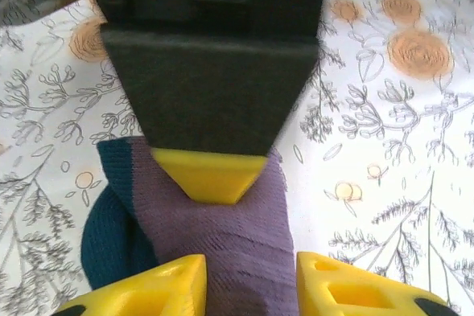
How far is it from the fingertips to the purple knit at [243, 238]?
Around 14 mm to the purple knit at [243, 238].

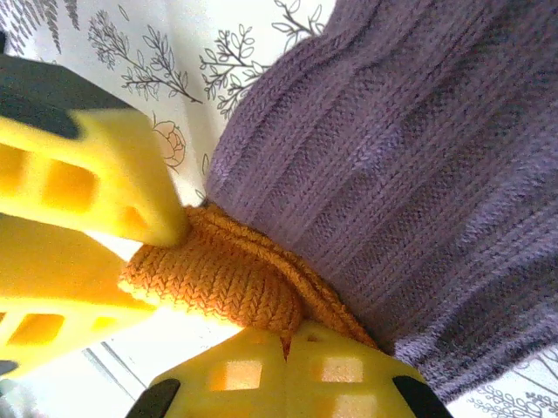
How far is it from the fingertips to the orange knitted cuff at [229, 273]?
Around 25 mm to the orange knitted cuff at [229, 273].

